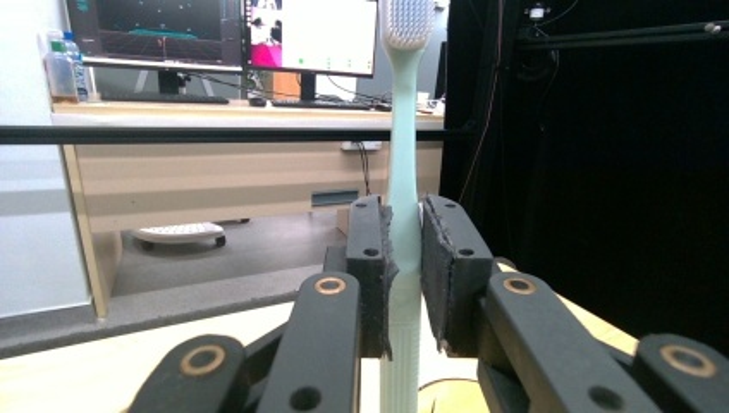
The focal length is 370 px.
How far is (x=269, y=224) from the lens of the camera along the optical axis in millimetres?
2217

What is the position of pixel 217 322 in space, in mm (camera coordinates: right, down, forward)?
(-160, 126, 404)

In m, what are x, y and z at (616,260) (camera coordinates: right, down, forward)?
(0.774, 0.166, 1.140)

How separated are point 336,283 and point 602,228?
1338mm

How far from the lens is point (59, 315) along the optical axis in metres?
1.225

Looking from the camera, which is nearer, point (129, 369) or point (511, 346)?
point (511, 346)

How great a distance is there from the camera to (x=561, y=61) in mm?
1253

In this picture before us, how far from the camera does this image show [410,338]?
104 mm

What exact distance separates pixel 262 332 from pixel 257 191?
1108mm

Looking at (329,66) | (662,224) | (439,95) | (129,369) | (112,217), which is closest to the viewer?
(129,369)

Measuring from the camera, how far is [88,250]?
1229 millimetres

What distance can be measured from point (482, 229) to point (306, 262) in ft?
2.695

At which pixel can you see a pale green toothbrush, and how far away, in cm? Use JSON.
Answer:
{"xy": [404, 172], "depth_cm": 9.7}

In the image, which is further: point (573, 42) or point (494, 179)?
point (494, 179)

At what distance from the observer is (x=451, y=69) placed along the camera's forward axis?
1.360 metres

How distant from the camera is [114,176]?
1223mm

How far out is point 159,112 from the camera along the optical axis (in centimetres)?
117.1

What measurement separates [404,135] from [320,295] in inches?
1.91
